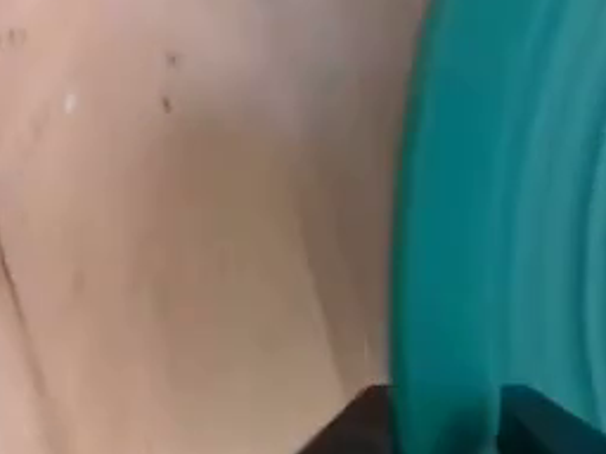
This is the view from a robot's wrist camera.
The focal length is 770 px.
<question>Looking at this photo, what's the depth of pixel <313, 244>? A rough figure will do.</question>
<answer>5in or so.</answer>
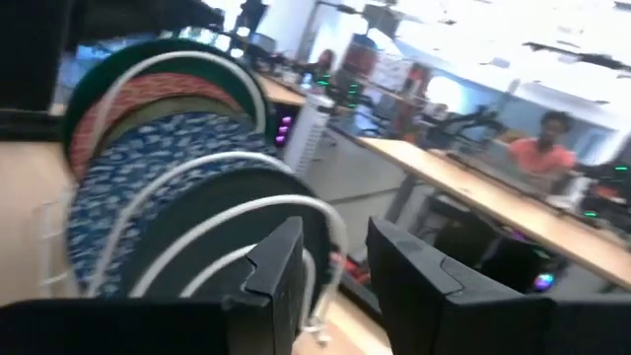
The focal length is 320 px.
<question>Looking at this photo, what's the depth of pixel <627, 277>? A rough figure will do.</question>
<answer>50in or so.</answer>
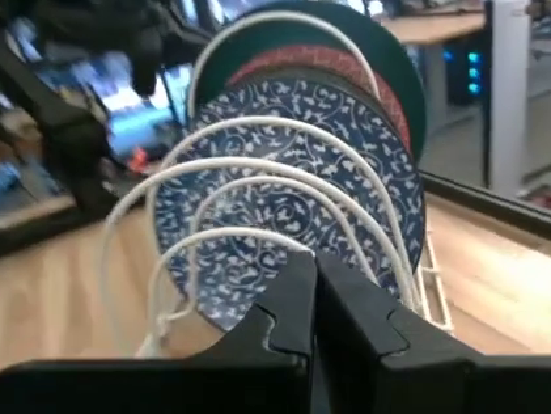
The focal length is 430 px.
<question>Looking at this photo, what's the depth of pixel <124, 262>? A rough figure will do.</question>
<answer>21in or so.</answer>
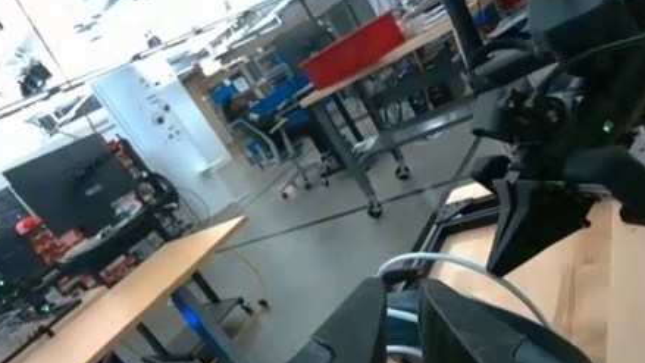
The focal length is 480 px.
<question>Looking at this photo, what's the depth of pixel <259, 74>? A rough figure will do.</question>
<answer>222in or so.</answer>
